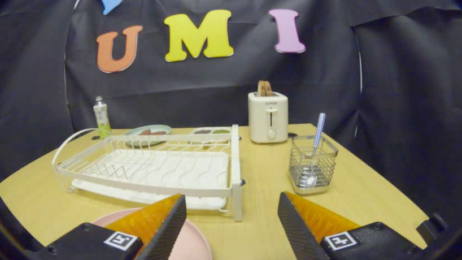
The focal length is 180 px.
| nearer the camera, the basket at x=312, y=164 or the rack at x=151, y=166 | The basket |
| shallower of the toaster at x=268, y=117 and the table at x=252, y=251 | The table |
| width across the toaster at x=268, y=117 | 13.0 centimetres |
